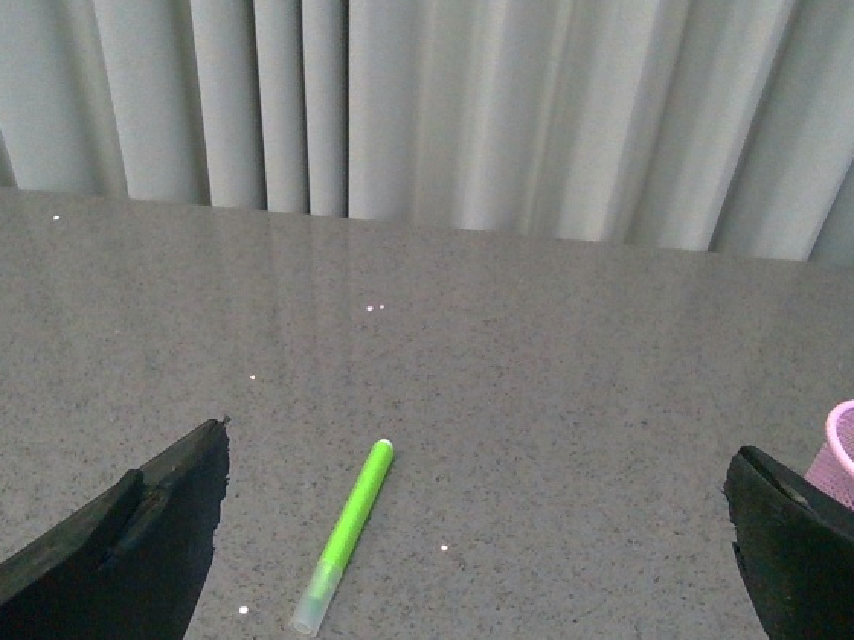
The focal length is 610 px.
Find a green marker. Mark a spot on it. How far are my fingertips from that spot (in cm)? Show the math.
Where the fingertips would meet: at (473, 445), depth ≈ 10.2 cm
Green marker: at (346, 534), depth ≈ 34.7 cm
Ahead = object depth − fingertip depth = 34.7 − 10.2 = 24.5 cm
Right of the fingertips ≈ -5.1 cm
Down from the fingertips ≈ 10.3 cm
Straight-line distance = √(ahead² + right² + down²) = √(24.5² + (-5.1)² + 10.3²) = 27.1 cm
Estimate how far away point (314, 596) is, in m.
0.321
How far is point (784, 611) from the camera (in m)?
0.086
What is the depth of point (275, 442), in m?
0.417
